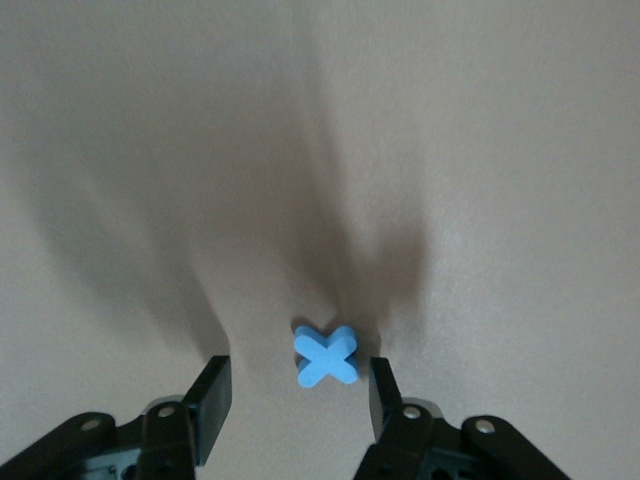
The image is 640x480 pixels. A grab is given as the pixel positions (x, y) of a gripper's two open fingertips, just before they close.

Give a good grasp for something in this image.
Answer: [[231, 332], [415, 370]]

